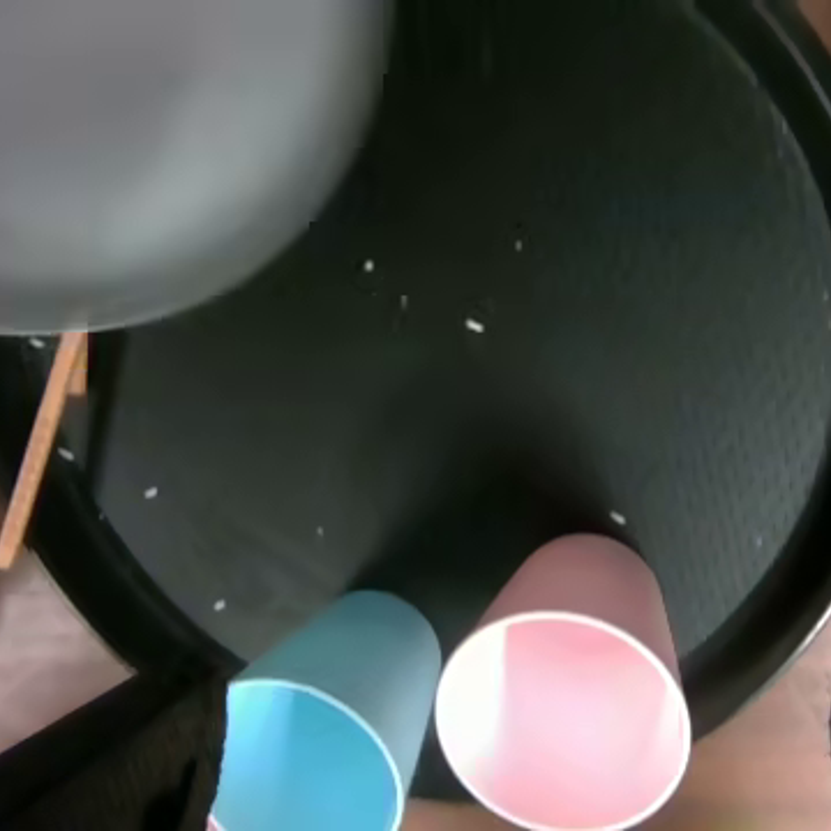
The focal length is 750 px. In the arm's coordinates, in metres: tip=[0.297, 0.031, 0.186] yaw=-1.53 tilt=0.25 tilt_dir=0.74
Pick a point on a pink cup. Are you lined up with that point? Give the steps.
Pink cup: at (564, 714)
Spot straight below the gripper: (610, 387)
Error right in the picture ≈ -0.008 m
Error up in the picture ≈ -0.091 m
Picture right, in the arm's axes = (cos(yaw), sin(yaw)) = (cos(-1.53), sin(-1.53)) = (0.041, -0.999)
Picture up, in the arm's axes = (-sin(yaw), cos(yaw)) = (0.999, 0.041)
Move = error right · picture right + error up · picture up = -0.008 · (0.041, -0.999) + (-0.091) · (0.999, 0.041) = (-0.091, 0.004) m
New position = tip + move = (0.297, 0.031) + (-0.091, 0.004) = (0.206, 0.035) m
Distance to move = √((-0.091)² + 0.004²) = 0.091 m
Lined up (within 0.02 m)? 0.091 ≥ 0.02, so no
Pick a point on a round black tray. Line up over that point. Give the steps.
Round black tray: at (564, 342)
Spot straight below the gripper: (610, 387)
Error right in the picture ≈ -0.017 m
Error up in the picture ≈ 0.016 m
Picture right, in the arm's axes = (cos(yaw), sin(yaw)) = (cos(-1.53), sin(-1.53)) = (0.041, -0.999)
Picture up, in the arm's axes = (-sin(yaw), cos(yaw)) = (0.999, 0.041)
Move = error right · picture right + error up · picture up = -0.017 · (0.041, -0.999) + 0.016 · (0.999, 0.041) = (0.015, 0.018) m
New position = tip + move = (0.297, 0.031) + (0.015, 0.018) = (0.312, 0.049) m
Distance to move = √(0.015² + 0.018²) = 0.023 m
Lined up before moving (within 0.02 m)? 0.023 ≥ 0.02, so no
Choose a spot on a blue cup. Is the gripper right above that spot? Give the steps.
Blue cup: at (333, 695)
Spot straight below the gripper: (610, 387)
Error right in the picture ≈ -0.080 m
Error up in the picture ≈ -0.085 m
Picture right, in the arm's axes = (cos(yaw), sin(yaw)) = (cos(-1.53), sin(-1.53)) = (0.041, -0.999)
Picture up, in the arm's axes = (-sin(yaw), cos(yaw)) = (0.999, 0.041)
Move = error right · picture right + error up · picture up = -0.080 · (0.041, -0.999) + (-0.085) · (0.999, 0.041) = (-0.088, 0.076) m
New position = tip + move = (0.297, 0.031) + (-0.088, 0.076) = (0.209, 0.107) m
Distance to move = √((-0.088)² + 0.076²) = 0.116 m
Lined up (within 0.02 m)? 0.116 ≥ 0.02, so no
